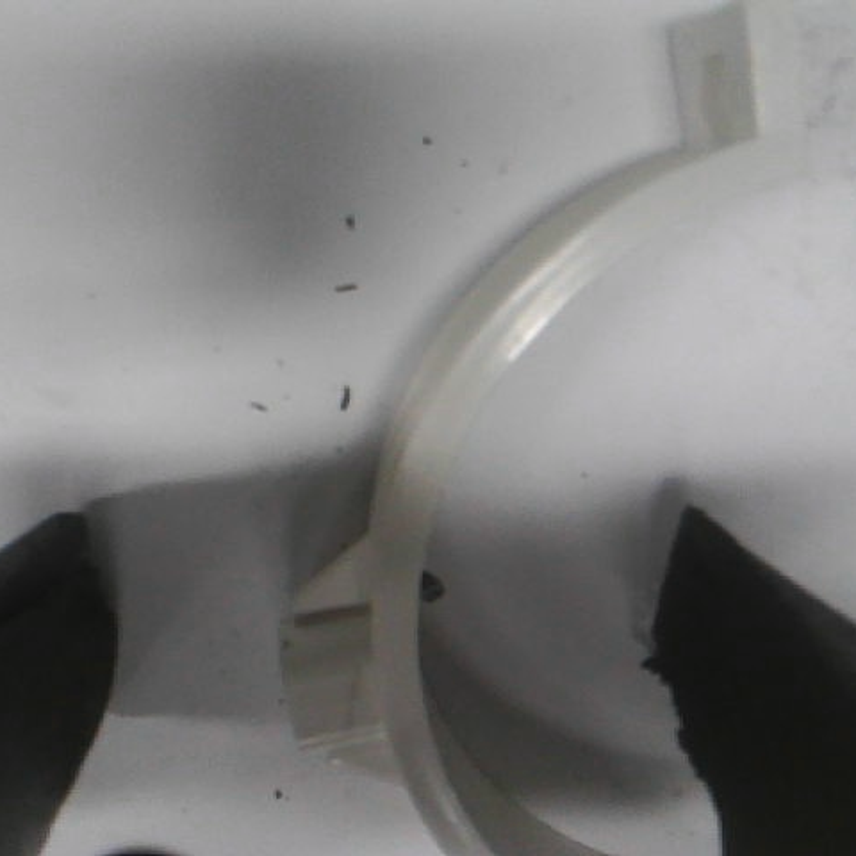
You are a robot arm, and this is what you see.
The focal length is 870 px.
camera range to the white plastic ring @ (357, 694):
11.1cm.
